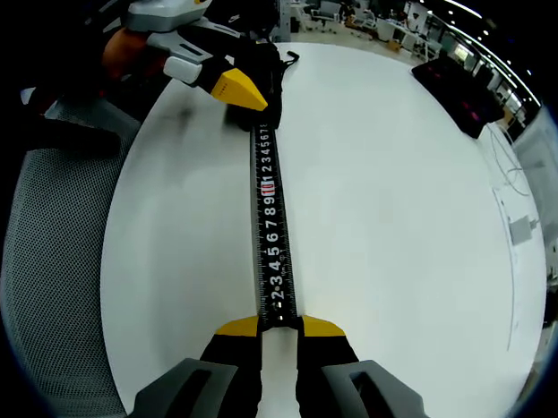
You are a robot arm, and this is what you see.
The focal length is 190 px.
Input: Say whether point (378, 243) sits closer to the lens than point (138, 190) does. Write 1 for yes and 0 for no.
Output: 1
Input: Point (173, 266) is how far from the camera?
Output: 13.8cm.
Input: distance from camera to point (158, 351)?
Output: 10.5cm.
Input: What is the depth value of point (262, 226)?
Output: 13.1cm.
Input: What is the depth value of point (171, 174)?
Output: 17.7cm.
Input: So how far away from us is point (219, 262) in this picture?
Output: 13.9cm.
